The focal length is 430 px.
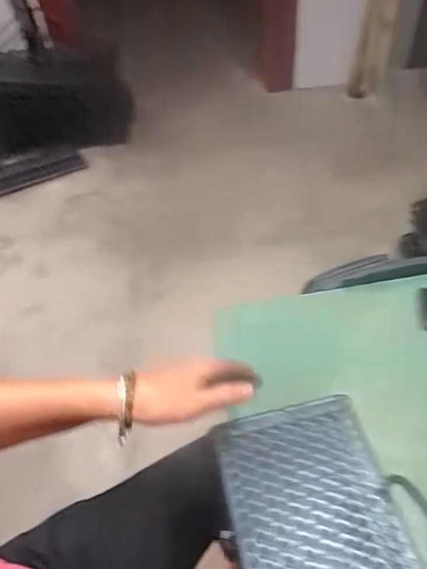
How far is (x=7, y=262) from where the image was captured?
5.874ft

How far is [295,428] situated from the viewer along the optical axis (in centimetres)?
39.9

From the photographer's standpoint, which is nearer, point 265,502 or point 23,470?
point 265,502

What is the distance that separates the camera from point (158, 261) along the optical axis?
1.678m

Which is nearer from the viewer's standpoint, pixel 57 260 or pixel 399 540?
pixel 399 540

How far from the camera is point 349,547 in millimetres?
330

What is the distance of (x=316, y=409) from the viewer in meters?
0.416

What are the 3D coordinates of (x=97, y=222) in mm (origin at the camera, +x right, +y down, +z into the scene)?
(-448, -236, 1795)

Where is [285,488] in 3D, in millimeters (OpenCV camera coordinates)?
(64, 181, 363)

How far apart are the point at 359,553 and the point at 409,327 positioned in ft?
1.062

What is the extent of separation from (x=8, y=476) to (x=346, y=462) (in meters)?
0.769

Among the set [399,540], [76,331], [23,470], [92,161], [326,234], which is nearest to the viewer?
[399,540]

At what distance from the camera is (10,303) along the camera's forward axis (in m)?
1.590

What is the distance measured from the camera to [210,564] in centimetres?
90.7

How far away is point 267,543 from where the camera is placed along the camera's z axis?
1.095ft

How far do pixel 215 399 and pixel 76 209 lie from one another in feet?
5.491

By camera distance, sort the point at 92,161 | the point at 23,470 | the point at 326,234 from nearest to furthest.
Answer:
the point at 23,470, the point at 326,234, the point at 92,161

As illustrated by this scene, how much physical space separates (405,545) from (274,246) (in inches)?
54.82

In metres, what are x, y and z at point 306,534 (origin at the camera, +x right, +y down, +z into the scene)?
(0.078, 0.209, 0.337)

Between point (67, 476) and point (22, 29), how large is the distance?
1.879 meters

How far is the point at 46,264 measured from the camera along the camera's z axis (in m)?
1.738

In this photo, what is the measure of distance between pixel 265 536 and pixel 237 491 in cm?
4.4

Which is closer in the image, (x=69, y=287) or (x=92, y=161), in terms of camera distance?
(x=69, y=287)
